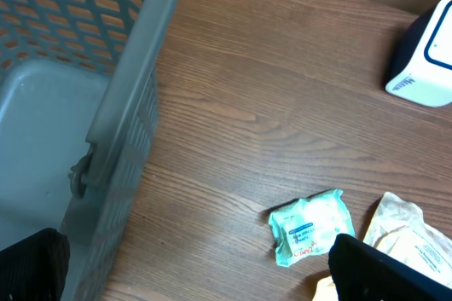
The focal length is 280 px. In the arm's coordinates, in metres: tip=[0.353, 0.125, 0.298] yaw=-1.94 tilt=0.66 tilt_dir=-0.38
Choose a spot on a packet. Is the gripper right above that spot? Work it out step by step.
Packet: pixel (308, 222)
Spot straight below the gripper: (192, 214)
Error right in the image ~ 0.153 m
Error up in the image ~ -0.008 m
Image right, in the arm's axes = (cos(yaw), sin(yaw)) = (cos(-1.94), sin(-1.94)) = (-0.361, -0.933)
Image up, in the arm's axes = (-sin(yaw), cos(yaw)) = (0.933, -0.361)
Move = error right * image right + error up * image up = 0.153 * (-0.361, -0.933) + (-0.008) * (0.933, -0.361) = (-0.063, -0.140) m
New position = tip + move = (0.353, 0.125) + (-0.063, -0.140) = (0.290, -0.015) m
Length of the move = sqrt((-0.063)**2 + (-0.140)**2) = 0.154 m
Lined up (within 0.02 m)? 0.154 >= 0.02, so no
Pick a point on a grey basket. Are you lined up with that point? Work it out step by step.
Grey basket: pixel (40, 96)
Spot straight below the gripper: (192, 214)
Error right in the image ~ -0.224 m
Error up in the image ~ 0.163 m
Image right, in the arm's axes = (cos(yaw), sin(yaw)) = (cos(-1.94), sin(-1.94)) = (-0.361, -0.933)
Image up, in the arm's axes = (-sin(yaw), cos(yaw)) = (0.933, -0.361)
Move = error right * image right + error up * image up = -0.224 * (-0.361, -0.933) + 0.163 * (0.933, -0.361) = (0.233, 0.150) m
New position = tip + move = (0.353, 0.125) + (0.233, 0.150) = (0.586, 0.275) m
Length of the move = sqrt(0.233**2 + 0.150**2) = 0.277 m
Lined up (within 0.02 m)? 0.277 >= 0.02, so no
